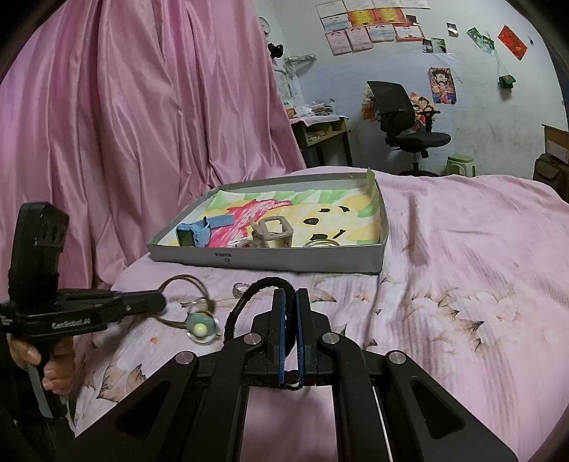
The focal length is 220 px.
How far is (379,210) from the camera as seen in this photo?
0.918ft

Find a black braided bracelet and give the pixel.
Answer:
[255,288]

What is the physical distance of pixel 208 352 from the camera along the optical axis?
0.151m

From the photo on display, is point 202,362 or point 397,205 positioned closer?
point 202,362

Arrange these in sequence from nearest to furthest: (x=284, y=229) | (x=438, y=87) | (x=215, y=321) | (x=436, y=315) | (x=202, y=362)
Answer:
1. (x=202, y=362)
2. (x=436, y=315)
3. (x=215, y=321)
4. (x=284, y=229)
5. (x=438, y=87)

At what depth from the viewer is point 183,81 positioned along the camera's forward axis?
0.695 metres

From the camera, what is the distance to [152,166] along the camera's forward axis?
49.5 cm

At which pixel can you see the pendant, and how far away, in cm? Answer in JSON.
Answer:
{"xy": [200, 329], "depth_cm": 15.7}

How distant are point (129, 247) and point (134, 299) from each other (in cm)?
45.7

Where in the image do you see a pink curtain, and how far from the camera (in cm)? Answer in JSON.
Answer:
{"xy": [124, 124], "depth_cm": 40.7}

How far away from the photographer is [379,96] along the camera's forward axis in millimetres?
1334

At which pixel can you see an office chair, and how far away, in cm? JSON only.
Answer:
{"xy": [402, 113], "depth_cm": 129.6}

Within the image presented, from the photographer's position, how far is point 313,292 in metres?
0.207

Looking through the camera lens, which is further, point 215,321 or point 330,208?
point 330,208

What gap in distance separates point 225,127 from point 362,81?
1504 mm

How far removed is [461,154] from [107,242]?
98.96 inches

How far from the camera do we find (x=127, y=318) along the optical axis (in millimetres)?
174

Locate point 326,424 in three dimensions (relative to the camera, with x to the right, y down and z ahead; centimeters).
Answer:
(2.4, 10.9, 9.2)

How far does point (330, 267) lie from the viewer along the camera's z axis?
22.1 cm

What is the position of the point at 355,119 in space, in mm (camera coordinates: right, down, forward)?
(665, -1145, 1785)

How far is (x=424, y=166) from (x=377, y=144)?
1.644ft
